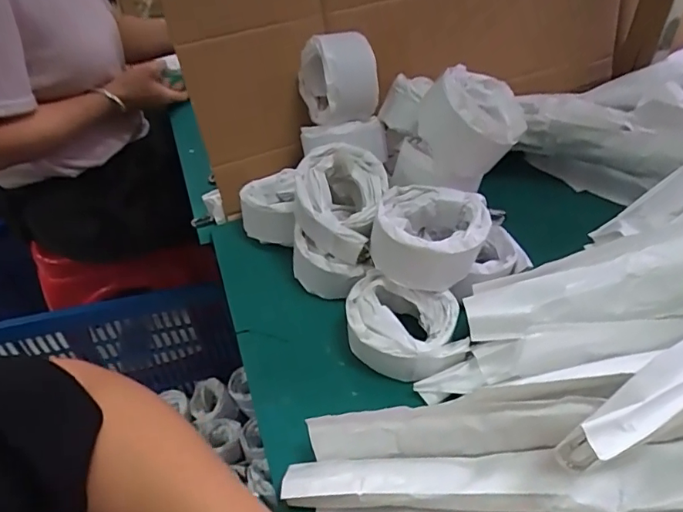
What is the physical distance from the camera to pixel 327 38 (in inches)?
20.10

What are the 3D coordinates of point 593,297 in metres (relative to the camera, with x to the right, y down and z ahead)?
(0.187, 0.031, 0.372)

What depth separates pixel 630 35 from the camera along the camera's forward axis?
0.679 m

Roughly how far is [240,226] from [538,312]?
36.0 centimetres

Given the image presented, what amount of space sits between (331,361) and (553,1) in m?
0.561

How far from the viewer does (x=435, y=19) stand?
2.039 ft

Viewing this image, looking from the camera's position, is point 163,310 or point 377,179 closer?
point 377,179

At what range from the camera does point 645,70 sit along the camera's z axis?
666mm

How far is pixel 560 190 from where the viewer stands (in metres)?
0.639

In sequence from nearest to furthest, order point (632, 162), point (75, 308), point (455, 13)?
point (632, 162), point (455, 13), point (75, 308)

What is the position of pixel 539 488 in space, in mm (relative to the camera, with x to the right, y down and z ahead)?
(128, 151, 325)

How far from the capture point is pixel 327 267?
0.476 metres

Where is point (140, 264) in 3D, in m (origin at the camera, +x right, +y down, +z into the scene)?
(-0.436, 0.019, 1.090)

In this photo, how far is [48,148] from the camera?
0.801 metres

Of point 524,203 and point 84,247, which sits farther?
point 84,247

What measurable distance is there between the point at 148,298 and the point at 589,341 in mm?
873

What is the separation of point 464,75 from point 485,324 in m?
0.249

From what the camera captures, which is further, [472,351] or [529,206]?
[529,206]

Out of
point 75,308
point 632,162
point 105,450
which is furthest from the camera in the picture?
point 75,308

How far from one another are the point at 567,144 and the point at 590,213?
89 mm

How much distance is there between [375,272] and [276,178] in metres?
0.205

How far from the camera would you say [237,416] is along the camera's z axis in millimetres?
1136

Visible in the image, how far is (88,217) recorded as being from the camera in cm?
97.5
